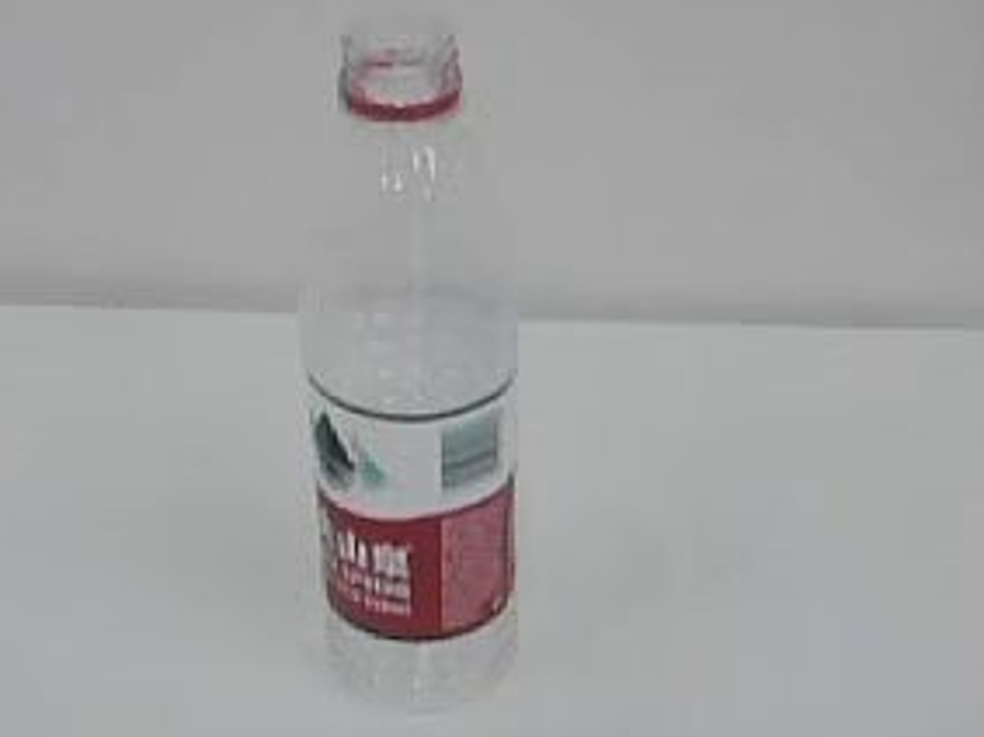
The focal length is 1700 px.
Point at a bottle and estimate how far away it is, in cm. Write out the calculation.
Location: (405, 307)
Edge pixels: (304, 365), (516, 365)
Span in pixels = 516 − 304 = 212 px
Actual span ≈ 5.9 cm
Depth = focal length × actual span / span in pixels = 1700 × 5.9 / 212 = 47.3 cm
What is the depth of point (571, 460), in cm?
65.6
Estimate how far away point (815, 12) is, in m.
0.646
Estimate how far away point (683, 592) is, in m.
0.600
